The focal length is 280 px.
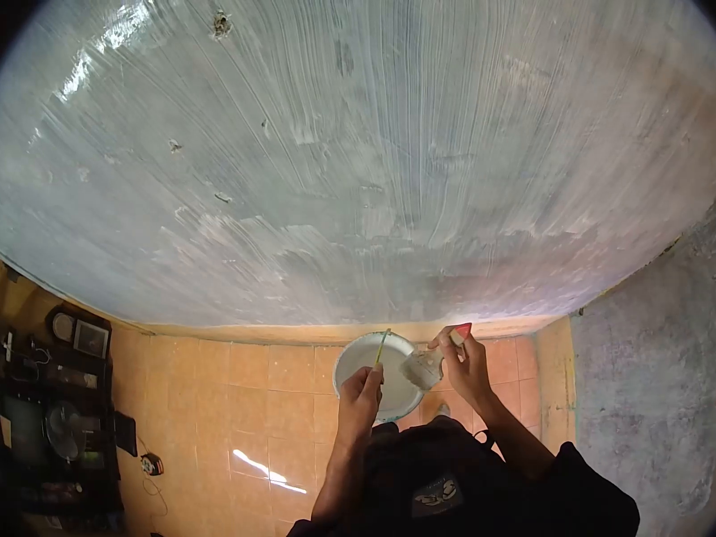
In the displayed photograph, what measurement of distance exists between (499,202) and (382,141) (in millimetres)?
225

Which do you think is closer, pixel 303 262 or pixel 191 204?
pixel 191 204

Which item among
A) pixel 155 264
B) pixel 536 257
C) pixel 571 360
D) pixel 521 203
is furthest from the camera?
pixel 571 360

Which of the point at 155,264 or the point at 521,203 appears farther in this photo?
the point at 155,264

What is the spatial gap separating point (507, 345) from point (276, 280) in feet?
4.60

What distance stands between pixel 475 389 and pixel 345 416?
19.6 centimetres

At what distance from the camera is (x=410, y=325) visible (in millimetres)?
1088

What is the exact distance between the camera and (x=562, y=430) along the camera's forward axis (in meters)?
0.97

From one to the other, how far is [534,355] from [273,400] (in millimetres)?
1569

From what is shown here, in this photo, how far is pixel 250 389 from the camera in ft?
4.77

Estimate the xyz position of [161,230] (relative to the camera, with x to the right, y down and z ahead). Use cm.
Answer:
(-42.1, -8.4, 47.5)

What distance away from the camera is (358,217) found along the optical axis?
1.502 feet

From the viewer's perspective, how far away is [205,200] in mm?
401

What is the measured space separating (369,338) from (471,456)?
1.119 feet

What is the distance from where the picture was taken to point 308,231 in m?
0.50

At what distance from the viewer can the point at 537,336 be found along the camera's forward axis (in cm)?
134.7

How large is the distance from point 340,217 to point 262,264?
0.27 metres

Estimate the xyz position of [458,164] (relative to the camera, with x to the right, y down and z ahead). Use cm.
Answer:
(13.3, -14.0, 33.4)

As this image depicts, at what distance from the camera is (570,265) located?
0.59 m

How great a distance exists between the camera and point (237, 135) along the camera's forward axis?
29.2cm

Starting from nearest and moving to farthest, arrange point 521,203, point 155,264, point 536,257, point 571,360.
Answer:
point 521,203
point 536,257
point 155,264
point 571,360

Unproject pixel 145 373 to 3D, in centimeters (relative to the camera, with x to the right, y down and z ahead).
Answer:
(-166.8, 79.4, 155.5)

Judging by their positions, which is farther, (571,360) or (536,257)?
(571,360)
